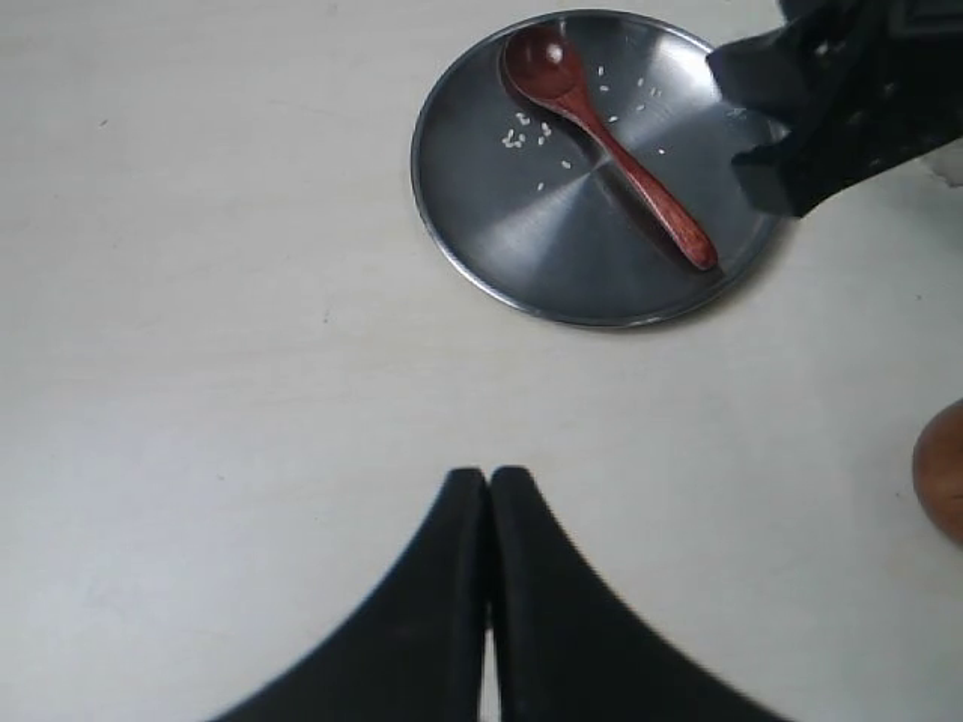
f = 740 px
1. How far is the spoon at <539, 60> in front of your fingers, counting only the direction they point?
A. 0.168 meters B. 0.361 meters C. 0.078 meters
B
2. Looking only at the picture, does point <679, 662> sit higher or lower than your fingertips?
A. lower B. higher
A
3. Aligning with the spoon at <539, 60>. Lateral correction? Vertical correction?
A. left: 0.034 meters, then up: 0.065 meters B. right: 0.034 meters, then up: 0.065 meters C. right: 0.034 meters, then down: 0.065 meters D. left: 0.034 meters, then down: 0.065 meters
B
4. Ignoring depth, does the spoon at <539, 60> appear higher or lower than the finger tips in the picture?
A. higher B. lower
A
